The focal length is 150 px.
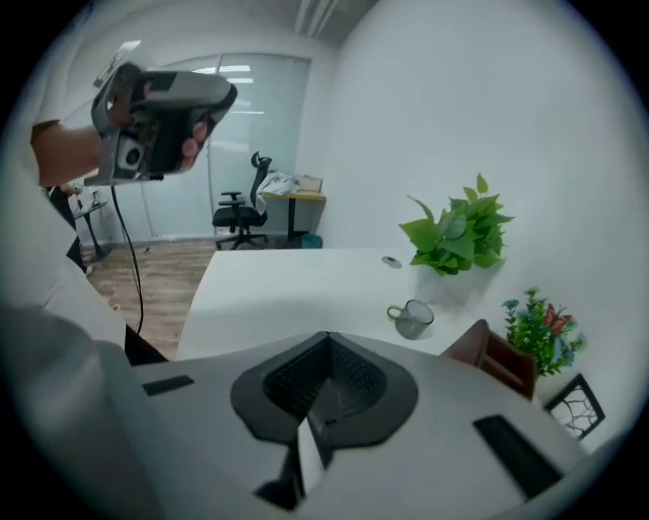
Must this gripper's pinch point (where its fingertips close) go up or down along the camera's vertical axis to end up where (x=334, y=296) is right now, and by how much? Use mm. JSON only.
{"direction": "down", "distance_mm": 25}

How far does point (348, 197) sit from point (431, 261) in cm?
87.4

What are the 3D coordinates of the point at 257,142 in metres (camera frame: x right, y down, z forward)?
(-0.824, -1.335, 1.431)

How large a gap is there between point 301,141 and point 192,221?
168.5 centimetres

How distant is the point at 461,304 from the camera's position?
34.4cm

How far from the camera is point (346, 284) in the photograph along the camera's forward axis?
34.7cm

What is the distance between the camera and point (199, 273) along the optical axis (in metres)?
1.198

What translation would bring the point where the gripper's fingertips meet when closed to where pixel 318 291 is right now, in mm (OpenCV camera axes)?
(-13, 17, 206)

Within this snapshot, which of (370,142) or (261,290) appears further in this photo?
(370,142)

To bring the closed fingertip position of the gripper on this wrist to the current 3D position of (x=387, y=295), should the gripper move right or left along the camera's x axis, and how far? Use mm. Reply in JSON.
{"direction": "right", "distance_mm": 146}

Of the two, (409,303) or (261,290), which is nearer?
(409,303)

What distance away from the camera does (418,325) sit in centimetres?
22.5

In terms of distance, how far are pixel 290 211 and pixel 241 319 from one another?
1638 mm

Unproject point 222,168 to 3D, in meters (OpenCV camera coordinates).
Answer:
(-1.225, -1.045, 1.419)

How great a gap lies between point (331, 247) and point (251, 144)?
1.510 metres

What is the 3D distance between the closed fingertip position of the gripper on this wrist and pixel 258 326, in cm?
16.4

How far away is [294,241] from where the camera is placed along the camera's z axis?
6.472 feet

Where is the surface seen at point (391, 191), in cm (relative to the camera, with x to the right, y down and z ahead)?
(28.1, -29.6, 62.0)

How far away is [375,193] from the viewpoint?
0.733 m

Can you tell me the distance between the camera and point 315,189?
5.383ft

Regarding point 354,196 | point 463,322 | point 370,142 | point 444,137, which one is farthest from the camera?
point 354,196

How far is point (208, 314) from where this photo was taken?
0.692ft

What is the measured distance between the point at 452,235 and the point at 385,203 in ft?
1.549

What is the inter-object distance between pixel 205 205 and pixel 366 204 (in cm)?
187.2

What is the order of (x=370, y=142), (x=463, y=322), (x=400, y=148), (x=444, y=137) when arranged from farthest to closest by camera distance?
1. (x=370, y=142)
2. (x=400, y=148)
3. (x=444, y=137)
4. (x=463, y=322)

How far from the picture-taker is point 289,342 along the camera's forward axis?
0.089 metres

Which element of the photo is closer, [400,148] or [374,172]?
[400,148]
